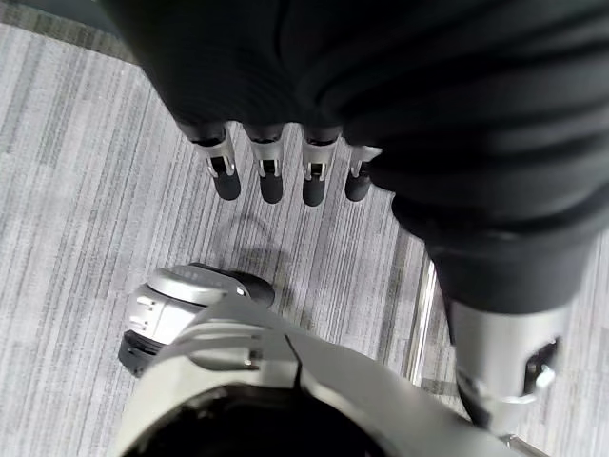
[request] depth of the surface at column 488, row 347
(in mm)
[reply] 74mm.
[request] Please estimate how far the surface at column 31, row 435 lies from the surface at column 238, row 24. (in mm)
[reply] 740mm.
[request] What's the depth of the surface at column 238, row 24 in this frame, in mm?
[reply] 60mm.
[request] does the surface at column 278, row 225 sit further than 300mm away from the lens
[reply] Yes.
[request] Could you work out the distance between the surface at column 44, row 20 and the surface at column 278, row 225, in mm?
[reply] 520mm.
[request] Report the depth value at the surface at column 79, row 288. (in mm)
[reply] 514mm.
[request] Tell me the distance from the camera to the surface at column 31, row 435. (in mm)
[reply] 504mm.
